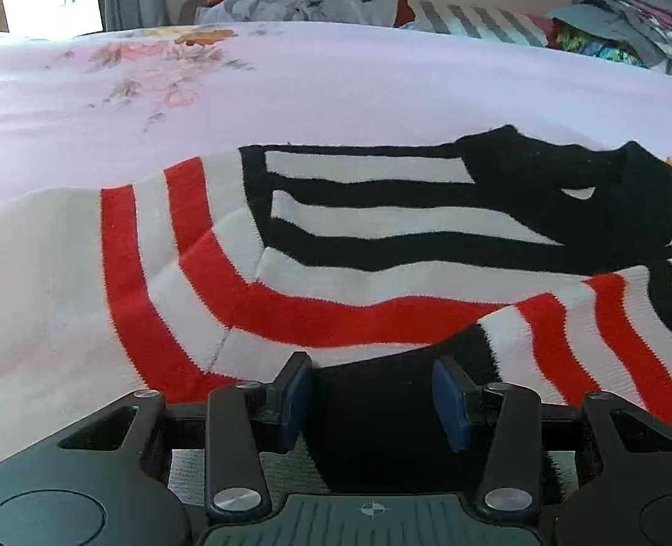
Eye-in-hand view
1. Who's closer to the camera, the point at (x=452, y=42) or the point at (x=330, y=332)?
the point at (x=330, y=332)
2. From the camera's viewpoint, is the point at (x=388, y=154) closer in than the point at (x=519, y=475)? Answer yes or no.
no
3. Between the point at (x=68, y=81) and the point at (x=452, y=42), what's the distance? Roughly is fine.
0.35 m
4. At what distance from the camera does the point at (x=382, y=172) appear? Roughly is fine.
0.24 m
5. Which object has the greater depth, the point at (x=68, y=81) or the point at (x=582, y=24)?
the point at (x=582, y=24)
